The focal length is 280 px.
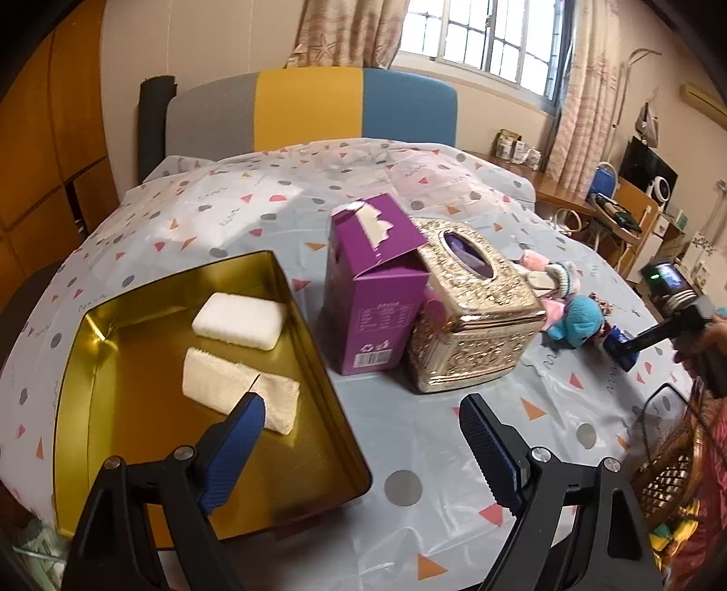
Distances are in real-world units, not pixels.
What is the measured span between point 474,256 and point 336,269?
13.9 centimetres

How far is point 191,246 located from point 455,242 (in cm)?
39.6

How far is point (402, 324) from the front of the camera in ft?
0.760

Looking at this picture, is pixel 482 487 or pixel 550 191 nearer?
pixel 482 487

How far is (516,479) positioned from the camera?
0.061 metres

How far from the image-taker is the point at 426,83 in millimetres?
764

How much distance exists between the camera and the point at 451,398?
0.256 meters

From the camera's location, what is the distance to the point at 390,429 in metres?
0.229

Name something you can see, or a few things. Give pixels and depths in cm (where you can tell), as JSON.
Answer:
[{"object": "gold tin", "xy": [73, 409]}, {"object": "sponge", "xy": [239, 321], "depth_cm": 27.0}]

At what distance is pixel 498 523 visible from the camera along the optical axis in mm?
165

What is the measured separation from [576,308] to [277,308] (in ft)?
1.221

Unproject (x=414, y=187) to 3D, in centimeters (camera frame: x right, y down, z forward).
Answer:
(12.9, -31.1, 61.1)

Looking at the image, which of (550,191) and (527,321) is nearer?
(527,321)

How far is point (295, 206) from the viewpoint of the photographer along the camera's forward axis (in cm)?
52.5

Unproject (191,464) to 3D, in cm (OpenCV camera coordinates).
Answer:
(-5.0, 4.3, 6.3)

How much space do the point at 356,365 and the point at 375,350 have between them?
2.5 centimetres

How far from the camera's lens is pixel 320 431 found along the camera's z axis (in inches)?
8.65
